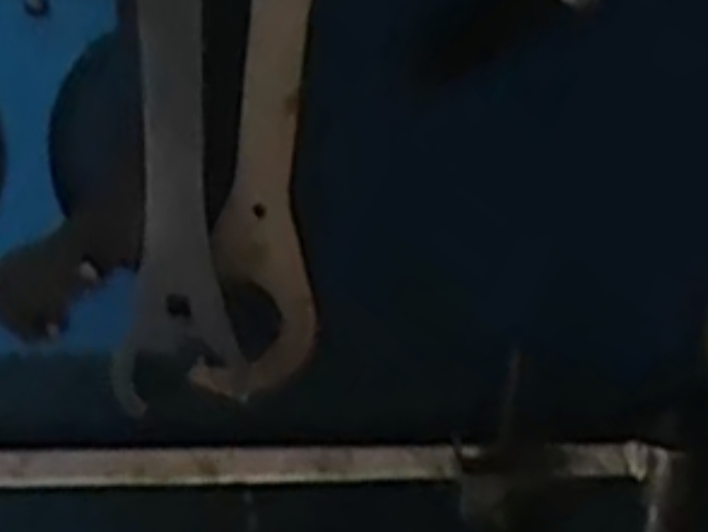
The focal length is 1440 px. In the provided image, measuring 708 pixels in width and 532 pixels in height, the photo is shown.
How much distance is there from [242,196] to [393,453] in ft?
0.483

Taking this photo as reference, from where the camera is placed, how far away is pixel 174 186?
2.091 feet

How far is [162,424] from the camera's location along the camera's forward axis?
2.307 feet

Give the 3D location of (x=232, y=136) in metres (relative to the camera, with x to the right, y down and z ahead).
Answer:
(-0.053, -0.057, 0.647)

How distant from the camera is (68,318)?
2.171 ft

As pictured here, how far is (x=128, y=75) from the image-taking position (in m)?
0.619

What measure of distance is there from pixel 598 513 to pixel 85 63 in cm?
32.8

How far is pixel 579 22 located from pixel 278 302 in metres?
0.190

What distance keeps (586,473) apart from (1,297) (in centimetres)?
29.3

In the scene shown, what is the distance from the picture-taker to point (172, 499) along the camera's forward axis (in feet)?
2.317

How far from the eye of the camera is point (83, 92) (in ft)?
2.053

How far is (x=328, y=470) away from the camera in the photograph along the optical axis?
693 mm

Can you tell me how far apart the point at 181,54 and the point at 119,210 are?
0.077 m

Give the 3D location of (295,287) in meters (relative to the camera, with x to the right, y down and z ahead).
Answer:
(-0.028, 0.010, 0.683)

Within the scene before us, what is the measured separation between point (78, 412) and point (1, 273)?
0.079 m

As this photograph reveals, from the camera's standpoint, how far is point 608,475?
71.1cm

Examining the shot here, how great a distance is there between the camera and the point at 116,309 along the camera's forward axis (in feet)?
2.168

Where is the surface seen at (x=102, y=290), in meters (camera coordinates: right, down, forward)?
(-0.113, 0.011, 0.657)
